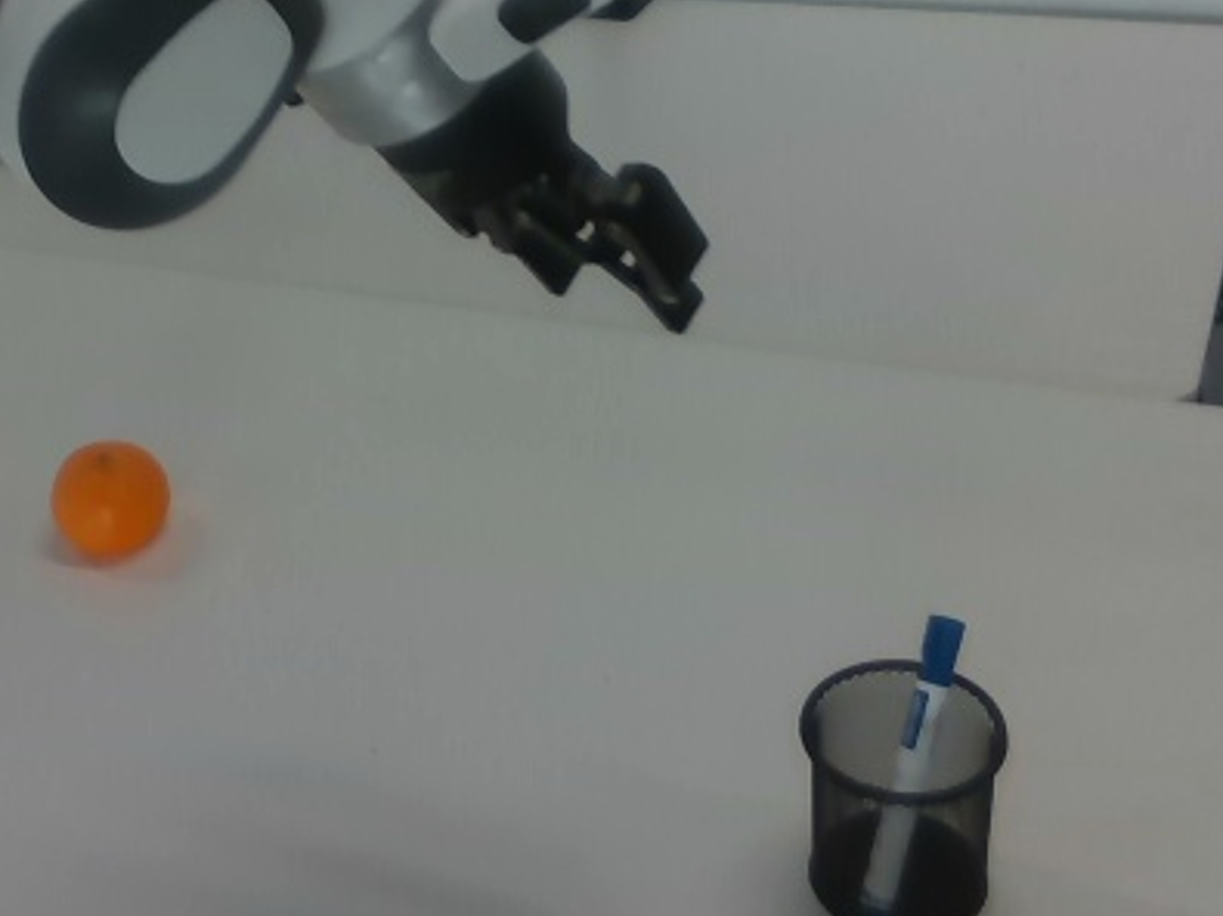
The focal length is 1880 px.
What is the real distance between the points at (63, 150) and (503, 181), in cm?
19.4
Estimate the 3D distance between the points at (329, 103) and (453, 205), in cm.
7.7
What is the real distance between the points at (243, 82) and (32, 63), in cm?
6.8
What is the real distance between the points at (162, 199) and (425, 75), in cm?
11.2
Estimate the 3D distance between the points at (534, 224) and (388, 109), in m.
0.103
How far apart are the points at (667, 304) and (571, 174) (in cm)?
8.8
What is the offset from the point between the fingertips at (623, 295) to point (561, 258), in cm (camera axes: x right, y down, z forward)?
-2.6, -1.8, 1.7
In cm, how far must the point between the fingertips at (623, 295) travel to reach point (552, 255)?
3.8
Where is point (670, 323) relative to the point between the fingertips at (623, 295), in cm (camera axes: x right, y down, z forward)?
1.4, 1.4, -3.7
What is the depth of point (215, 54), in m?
0.603
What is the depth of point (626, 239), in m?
0.735
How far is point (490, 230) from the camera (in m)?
0.806
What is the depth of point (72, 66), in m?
0.592
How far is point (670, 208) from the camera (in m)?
0.737
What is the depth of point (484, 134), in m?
0.707
